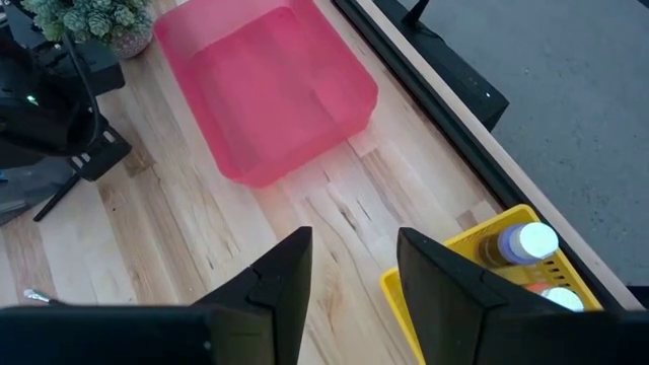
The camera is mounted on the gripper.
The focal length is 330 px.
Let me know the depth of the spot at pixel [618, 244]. roughly 107.9 centimetres
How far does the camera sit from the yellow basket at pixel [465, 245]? roughly 32.5 centimetres
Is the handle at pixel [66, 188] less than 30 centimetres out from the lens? no
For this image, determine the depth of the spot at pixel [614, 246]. roughly 107.9 centimetres
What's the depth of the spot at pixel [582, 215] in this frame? roughly 111.7 centimetres
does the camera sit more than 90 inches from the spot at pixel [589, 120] no
